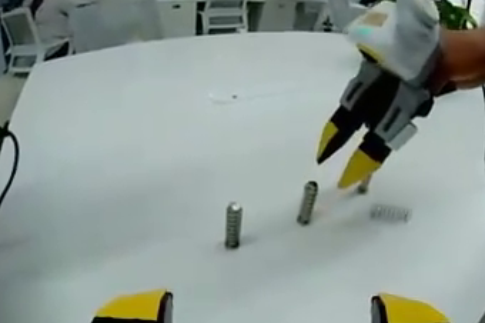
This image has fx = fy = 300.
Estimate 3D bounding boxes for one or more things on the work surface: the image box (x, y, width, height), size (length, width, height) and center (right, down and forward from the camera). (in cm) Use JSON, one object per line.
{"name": "metal spring", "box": [224, 203, 18, 46], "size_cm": [1.5, 0.9, 5.8], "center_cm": [-1.0, 7.0, 30.0]}

